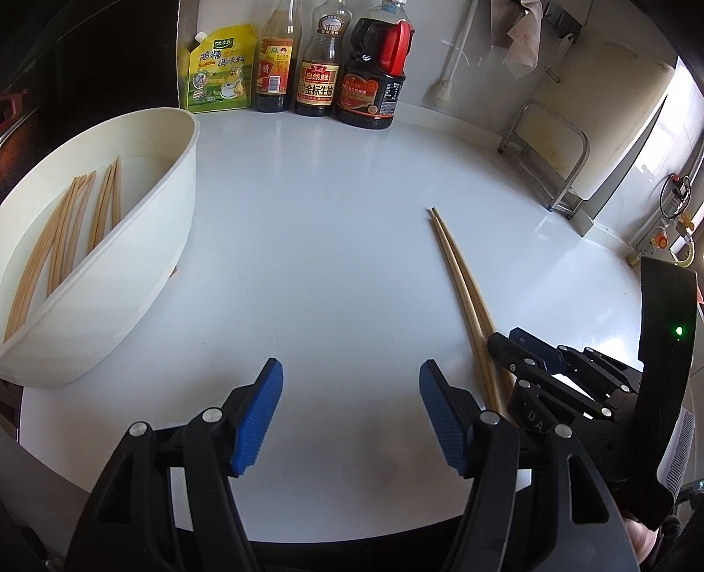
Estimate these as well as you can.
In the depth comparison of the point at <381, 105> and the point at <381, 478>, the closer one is the point at <381, 478>.
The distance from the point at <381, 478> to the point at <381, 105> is 45.9 cm.
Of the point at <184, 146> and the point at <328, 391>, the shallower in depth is the point at <328, 391>.
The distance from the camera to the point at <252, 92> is 35.3 cm.
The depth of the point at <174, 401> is 12.3 cm.
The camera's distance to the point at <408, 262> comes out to 21.9 cm.
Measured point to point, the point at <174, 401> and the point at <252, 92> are 48.6 cm apart.
